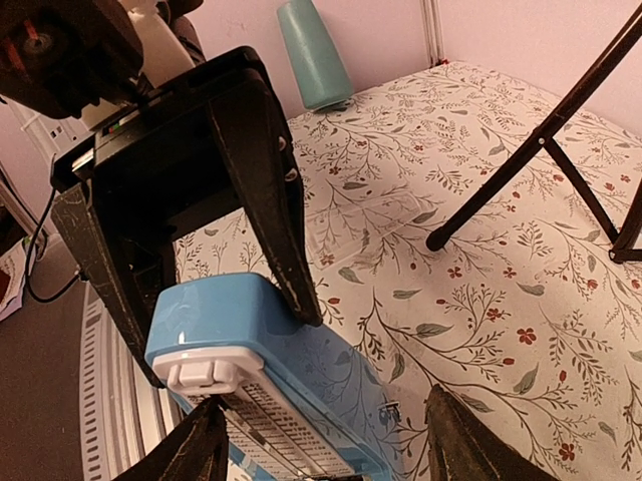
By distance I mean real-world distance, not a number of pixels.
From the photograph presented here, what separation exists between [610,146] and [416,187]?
0.326 m

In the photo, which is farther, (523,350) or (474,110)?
(474,110)

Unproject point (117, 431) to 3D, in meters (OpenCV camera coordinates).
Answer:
(-0.203, 0.192, 0.261)

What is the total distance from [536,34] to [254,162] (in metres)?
0.660

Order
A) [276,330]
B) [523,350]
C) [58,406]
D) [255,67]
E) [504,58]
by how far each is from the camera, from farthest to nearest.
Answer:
[504,58] → [58,406] → [523,350] → [255,67] → [276,330]

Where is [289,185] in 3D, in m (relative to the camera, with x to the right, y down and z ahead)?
(-0.013, -0.021, 0.136)

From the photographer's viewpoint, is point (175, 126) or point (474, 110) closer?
point (175, 126)

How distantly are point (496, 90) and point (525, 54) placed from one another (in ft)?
0.353

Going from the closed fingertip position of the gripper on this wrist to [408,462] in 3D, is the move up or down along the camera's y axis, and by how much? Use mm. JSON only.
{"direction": "down", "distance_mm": 109}

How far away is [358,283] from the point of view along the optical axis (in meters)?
0.330

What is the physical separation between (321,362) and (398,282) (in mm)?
216

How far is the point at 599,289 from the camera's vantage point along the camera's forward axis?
0.811 feet

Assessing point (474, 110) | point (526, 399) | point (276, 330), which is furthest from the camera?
point (474, 110)

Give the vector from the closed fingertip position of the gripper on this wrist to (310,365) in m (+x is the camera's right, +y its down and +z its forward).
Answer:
(-0.005, -0.011, 0.013)

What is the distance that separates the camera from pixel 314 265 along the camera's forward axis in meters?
0.361

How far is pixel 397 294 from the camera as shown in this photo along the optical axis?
310mm

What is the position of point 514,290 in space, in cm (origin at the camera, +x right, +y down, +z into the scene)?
(17.6, 4.8, 27.8)

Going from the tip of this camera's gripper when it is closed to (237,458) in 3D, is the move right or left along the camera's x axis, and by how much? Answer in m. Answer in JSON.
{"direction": "left", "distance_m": 0.039}

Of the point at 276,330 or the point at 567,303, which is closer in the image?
the point at 276,330

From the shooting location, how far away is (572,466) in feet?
0.525

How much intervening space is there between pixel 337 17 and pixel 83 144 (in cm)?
67.2

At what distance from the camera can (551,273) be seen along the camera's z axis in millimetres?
277

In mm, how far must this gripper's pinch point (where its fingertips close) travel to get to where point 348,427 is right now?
31

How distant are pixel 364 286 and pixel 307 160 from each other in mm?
259

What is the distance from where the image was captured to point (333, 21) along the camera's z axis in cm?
61.7

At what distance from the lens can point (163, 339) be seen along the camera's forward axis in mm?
85

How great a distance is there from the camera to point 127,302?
0.100 m
